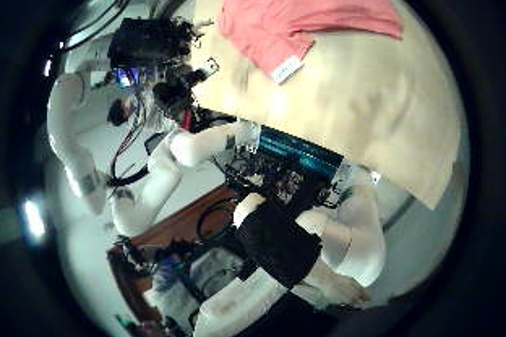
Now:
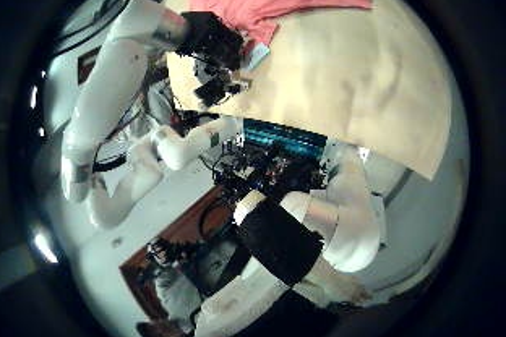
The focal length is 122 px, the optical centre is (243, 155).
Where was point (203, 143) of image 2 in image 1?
[217, 144]
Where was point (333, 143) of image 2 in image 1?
[348, 164]
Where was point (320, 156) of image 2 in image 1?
[332, 174]
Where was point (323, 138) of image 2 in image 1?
[338, 157]
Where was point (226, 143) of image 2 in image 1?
[239, 147]
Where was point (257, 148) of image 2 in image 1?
[270, 157]
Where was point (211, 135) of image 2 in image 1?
[227, 137]
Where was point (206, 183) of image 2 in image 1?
[209, 183]
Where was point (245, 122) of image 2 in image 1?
[263, 130]
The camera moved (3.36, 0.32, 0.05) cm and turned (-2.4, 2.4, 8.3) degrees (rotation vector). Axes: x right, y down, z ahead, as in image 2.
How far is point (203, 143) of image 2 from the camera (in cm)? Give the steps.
Match in image 1: (217, 144)
Lens distortion: small
Without the rotation = (217, 144) rotated by (2.4, -2.4, -8.3) degrees = (210, 143)
Shift in x = 210 − 203 = 7 px, too small to triangulate
Depth by eye ≈ 39.8 cm
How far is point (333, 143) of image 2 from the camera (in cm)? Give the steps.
Match in image 1: (348, 164)
Lens distortion: too large to triangulate
Depth by eye ≈ 30.5 cm
